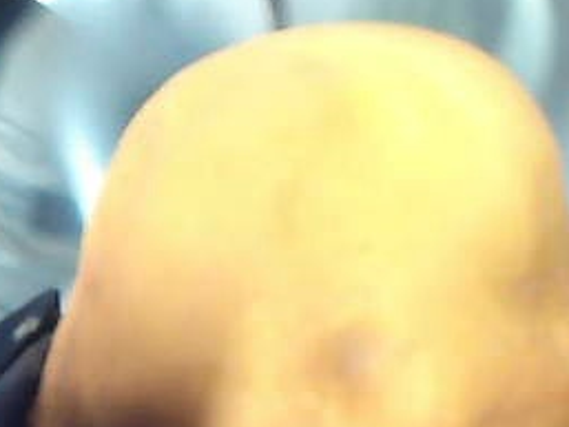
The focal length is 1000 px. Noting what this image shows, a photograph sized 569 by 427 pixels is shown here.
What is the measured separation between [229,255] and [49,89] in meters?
0.28

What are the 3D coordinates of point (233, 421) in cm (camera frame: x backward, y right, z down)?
(-8.2, -0.4, 1.7)

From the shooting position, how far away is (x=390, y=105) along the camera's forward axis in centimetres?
9.3

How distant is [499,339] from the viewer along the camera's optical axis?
8.6 cm

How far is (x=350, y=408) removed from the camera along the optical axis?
0.266ft

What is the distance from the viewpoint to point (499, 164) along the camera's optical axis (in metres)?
0.09

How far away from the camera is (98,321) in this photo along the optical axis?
3.62 inches

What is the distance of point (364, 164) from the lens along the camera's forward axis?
3.50 inches

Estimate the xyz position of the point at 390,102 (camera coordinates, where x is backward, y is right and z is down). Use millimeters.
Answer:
(-93, 10, -10)

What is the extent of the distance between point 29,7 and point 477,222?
301 mm

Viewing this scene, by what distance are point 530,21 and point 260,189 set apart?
147 millimetres

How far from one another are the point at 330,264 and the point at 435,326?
0.033 ft

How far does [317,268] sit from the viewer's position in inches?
3.34

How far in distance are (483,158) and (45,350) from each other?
0.06 metres

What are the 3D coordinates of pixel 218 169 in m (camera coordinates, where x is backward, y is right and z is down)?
(-0.091, -0.006, -0.004)

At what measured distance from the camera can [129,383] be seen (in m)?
0.09

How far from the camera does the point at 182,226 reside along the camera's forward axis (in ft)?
0.29
